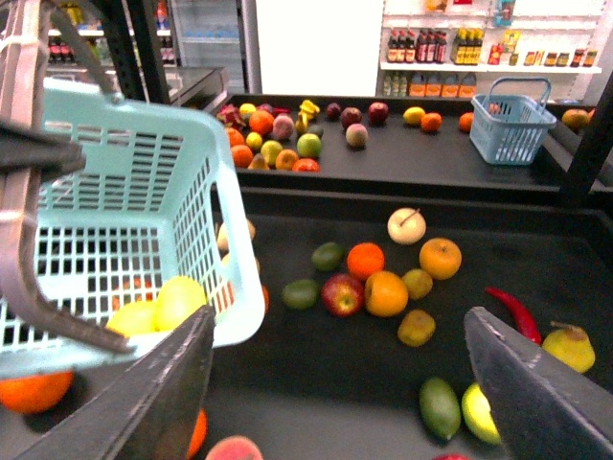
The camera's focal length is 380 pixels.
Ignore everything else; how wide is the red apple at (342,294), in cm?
Maybe 8.0 cm.
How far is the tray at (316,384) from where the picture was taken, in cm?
About 62.0 cm from the camera.
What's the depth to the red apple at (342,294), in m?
I'd say 0.707 m.
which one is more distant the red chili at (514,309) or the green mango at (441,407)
The red chili lies farther out.
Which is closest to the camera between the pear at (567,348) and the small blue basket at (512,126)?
The closer one is the pear.
